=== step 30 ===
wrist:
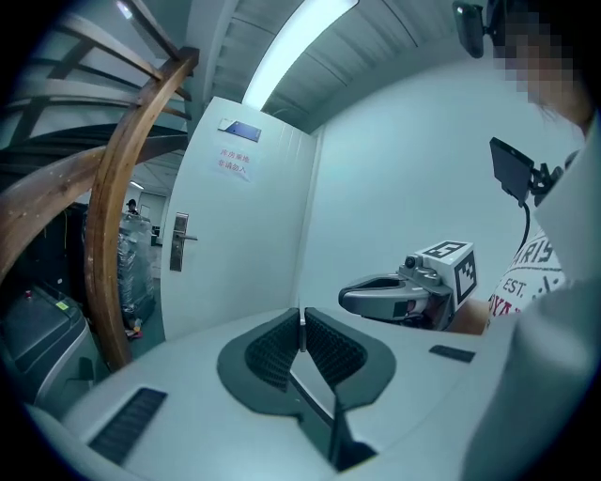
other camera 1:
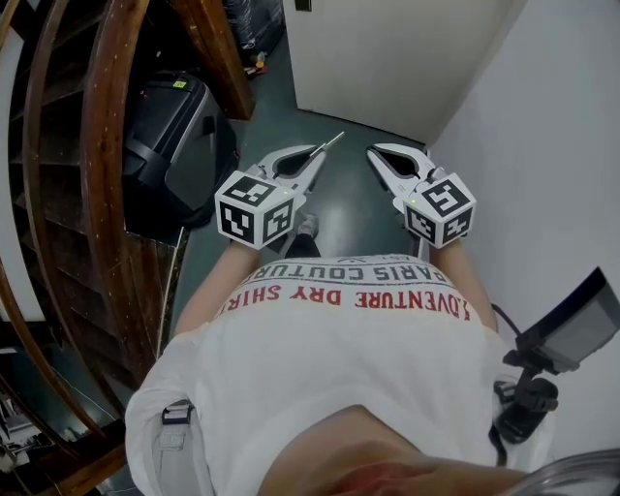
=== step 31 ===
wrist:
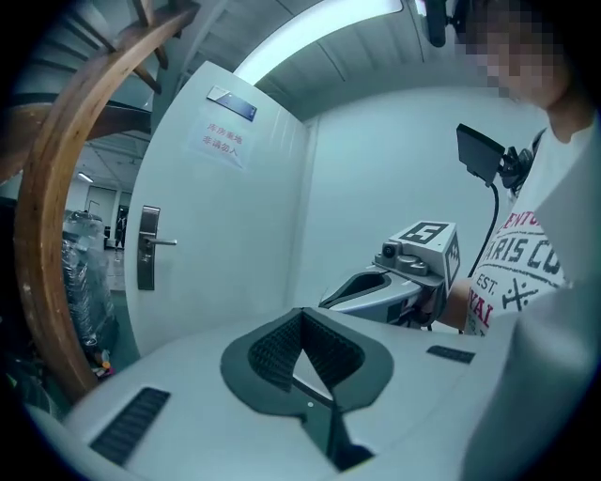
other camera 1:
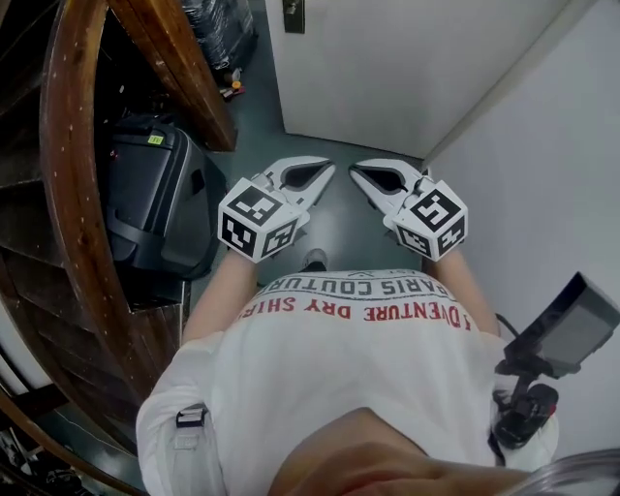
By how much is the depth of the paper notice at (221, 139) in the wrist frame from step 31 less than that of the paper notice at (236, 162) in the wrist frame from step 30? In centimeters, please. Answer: 25.0 centimeters.
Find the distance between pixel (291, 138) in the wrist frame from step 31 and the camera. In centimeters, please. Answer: About 86.8 centimeters.
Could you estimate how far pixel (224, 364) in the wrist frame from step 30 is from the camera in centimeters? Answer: About 4.2 centimeters.
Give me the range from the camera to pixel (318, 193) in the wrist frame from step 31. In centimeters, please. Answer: About 90.0 centimeters.
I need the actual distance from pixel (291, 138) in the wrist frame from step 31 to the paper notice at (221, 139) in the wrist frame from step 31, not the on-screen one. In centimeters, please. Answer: About 50.0 centimeters.
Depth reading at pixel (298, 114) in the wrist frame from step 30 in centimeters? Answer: About 127.0 centimeters.
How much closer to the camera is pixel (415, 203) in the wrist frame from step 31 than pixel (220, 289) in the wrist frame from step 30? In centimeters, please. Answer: 22.2 centimeters.
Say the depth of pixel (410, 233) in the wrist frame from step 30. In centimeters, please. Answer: About 52.7 centimeters.
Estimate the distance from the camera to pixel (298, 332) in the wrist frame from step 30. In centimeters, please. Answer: About 9.3 centimeters.
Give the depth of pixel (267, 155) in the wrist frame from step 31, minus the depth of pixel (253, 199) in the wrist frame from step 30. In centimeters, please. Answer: -13.0 centimeters.
